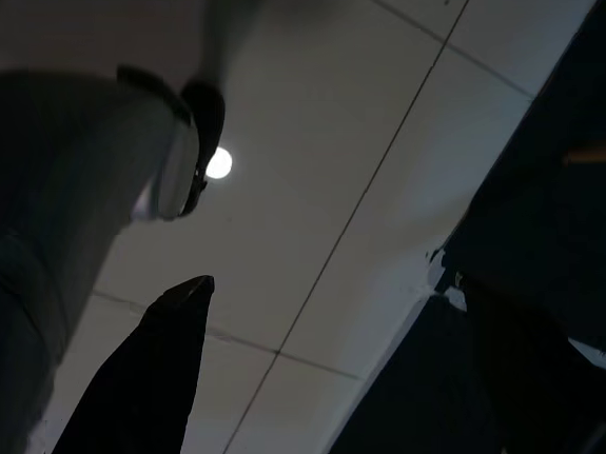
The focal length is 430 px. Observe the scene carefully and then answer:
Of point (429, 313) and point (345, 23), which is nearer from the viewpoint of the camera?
point (345, 23)

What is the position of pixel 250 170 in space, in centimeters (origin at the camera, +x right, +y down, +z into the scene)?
(-7.5, -8.1, 60.2)

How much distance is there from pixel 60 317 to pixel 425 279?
0.629 metres

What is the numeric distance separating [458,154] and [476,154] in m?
0.028

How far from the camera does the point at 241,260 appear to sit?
0.648m

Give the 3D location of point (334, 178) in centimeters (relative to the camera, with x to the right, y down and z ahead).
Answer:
(4.6, -7.1, 61.9)

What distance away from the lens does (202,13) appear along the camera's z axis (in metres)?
0.519

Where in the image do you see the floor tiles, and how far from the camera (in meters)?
(309, 154), 0.603 meters

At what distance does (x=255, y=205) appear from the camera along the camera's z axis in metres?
0.621

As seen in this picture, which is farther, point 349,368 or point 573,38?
point 349,368

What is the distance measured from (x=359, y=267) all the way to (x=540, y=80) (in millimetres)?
373

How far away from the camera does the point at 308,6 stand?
20.96 inches

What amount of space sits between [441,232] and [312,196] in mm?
211

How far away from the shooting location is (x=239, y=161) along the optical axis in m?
0.596

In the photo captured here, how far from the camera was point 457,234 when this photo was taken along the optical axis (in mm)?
670

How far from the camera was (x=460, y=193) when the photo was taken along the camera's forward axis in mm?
647

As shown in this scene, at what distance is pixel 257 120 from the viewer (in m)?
0.578
